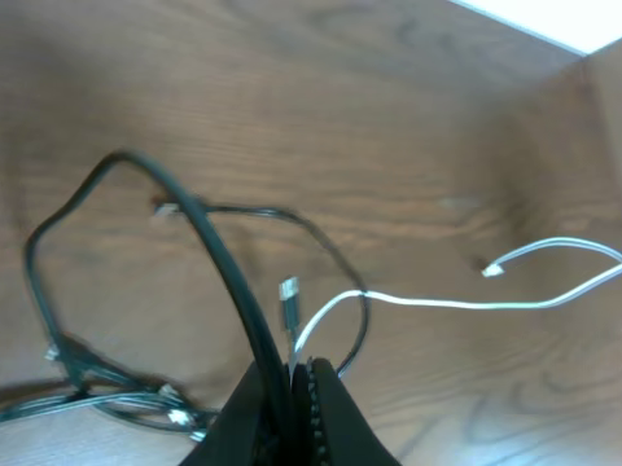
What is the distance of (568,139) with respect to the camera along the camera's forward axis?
74.0cm

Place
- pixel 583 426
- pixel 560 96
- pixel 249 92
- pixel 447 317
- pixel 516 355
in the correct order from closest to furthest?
pixel 249 92
pixel 447 317
pixel 516 355
pixel 583 426
pixel 560 96

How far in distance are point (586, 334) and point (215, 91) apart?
0.626 meters

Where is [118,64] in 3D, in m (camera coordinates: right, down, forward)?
(-0.149, -0.131, 0.318)

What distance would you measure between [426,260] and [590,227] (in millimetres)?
417

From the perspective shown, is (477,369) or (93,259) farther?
(477,369)

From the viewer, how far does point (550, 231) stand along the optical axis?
0.638 metres

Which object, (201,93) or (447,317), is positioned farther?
(447,317)

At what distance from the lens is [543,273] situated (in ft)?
1.983

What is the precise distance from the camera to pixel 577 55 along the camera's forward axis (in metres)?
0.842

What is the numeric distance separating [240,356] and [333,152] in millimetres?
218

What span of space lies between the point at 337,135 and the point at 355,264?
0.438 ft

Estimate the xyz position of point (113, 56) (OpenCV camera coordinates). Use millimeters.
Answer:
(-153, -137, 317)

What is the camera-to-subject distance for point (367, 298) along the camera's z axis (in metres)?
0.412

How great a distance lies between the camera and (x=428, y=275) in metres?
0.468

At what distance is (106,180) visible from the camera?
0.972 ft

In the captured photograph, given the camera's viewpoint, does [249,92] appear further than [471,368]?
No

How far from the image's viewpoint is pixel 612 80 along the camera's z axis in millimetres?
835

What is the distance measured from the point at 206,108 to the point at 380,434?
33.1 cm

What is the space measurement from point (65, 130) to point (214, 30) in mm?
164

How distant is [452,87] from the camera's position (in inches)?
22.47

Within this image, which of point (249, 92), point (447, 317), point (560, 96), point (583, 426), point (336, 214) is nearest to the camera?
point (249, 92)

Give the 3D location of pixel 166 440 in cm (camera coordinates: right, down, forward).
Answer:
(-10.0, 14.4, 28.5)
